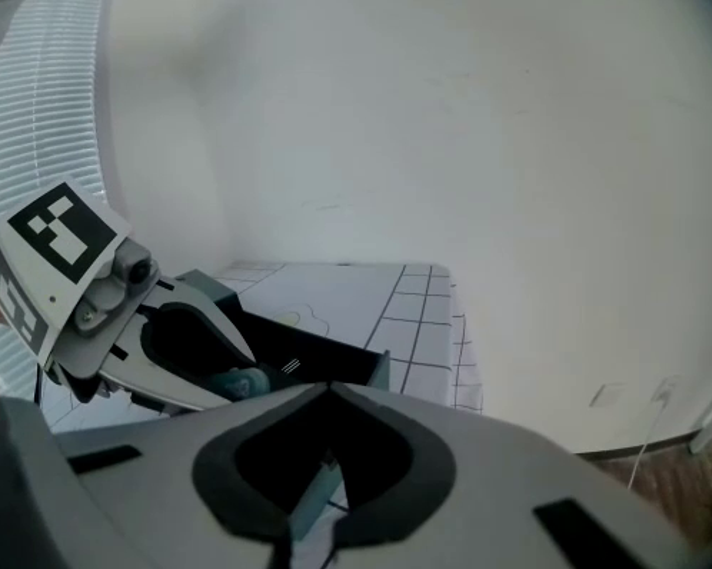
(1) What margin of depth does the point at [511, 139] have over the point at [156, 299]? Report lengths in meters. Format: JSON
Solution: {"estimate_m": 0.152}
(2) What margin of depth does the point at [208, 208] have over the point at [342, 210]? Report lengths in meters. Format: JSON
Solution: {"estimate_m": 0.090}
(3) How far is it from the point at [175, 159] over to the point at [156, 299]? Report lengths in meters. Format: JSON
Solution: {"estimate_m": 0.558}
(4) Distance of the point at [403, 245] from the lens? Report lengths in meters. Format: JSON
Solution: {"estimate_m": 0.415}
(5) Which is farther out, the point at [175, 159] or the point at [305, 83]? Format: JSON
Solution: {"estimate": "point at [175, 159]"}
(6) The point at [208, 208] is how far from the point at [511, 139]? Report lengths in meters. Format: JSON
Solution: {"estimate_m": 0.723}
